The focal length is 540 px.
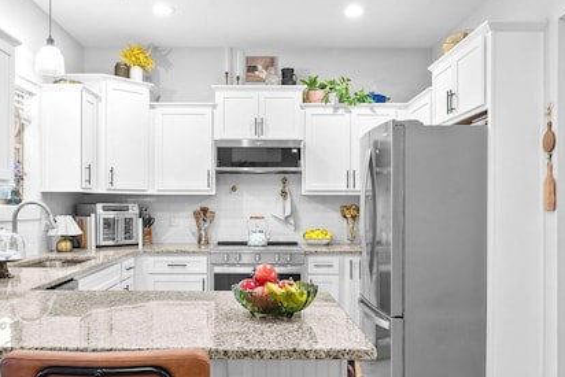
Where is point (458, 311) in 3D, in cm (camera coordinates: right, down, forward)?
(102, 72, 315)

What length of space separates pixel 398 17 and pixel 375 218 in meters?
1.79

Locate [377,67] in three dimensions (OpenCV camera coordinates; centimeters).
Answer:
(91, -115, 520)

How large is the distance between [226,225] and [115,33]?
1996mm

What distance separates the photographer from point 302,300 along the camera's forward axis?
5.59 feet

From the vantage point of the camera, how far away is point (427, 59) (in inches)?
205

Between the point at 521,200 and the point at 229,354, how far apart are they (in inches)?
92.2

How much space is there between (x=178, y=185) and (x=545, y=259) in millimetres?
2999

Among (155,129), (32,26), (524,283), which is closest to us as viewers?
(524,283)

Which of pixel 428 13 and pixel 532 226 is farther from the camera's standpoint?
pixel 428 13

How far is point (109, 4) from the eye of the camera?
3.97 meters

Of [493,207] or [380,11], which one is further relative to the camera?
[380,11]

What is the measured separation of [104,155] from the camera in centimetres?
440

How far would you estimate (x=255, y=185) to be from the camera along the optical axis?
5171 millimetres

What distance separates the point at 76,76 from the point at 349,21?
227 centimetres

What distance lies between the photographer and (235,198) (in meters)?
5.16

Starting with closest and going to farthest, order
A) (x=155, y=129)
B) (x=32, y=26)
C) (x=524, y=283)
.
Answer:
(x=524, y=283) < (x=32, y=26) < (x=155, y=129)

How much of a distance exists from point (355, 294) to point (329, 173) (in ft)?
3.63

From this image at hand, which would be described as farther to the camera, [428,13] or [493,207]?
[428,13]

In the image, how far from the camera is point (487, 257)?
10.3 ft

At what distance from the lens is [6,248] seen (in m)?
2.66

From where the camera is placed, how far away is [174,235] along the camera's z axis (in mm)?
5089

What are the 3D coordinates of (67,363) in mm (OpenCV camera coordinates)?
(-439, 359, 1079)
